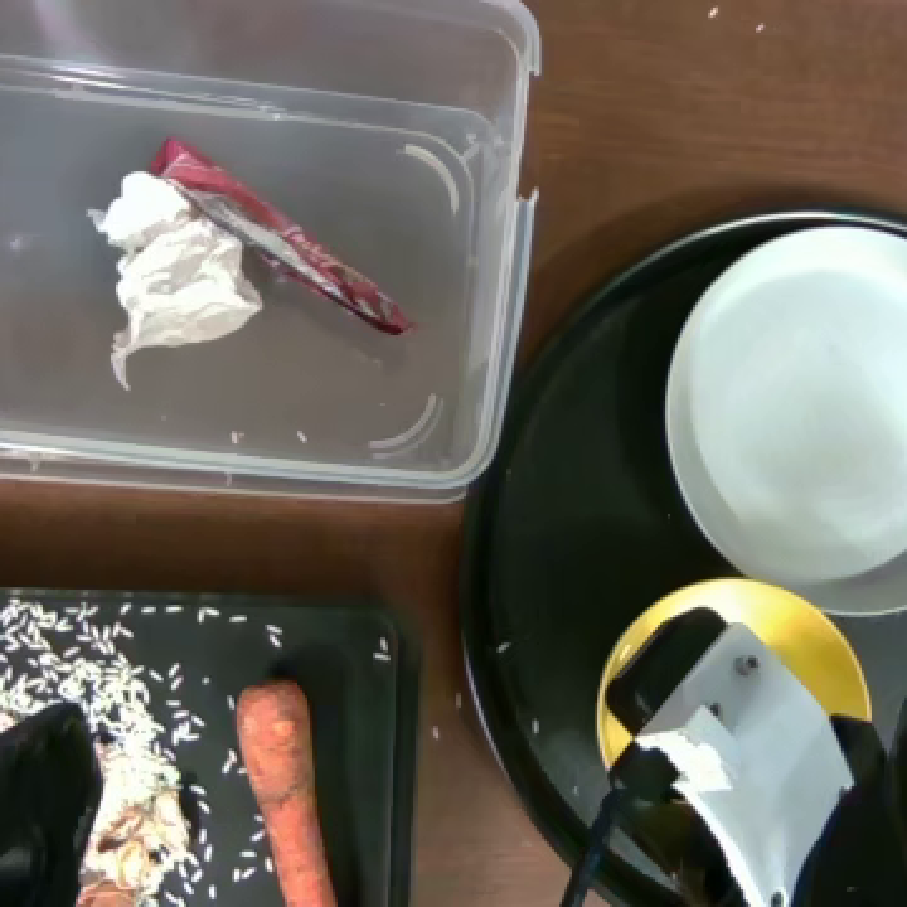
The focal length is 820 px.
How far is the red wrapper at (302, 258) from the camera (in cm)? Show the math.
True size: about 13.1 cm
Endpoints: (159, 151), (399, 331)
Size in the image = sqrt((399 - 159)^2 + (331 - 151)^2) = 300 px
Depth = focal length * true size / size in the image = 820 * 13.1 / 300 = 35.8 cm
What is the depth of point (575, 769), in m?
0.38
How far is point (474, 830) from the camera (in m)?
0.37
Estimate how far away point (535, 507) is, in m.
0.39
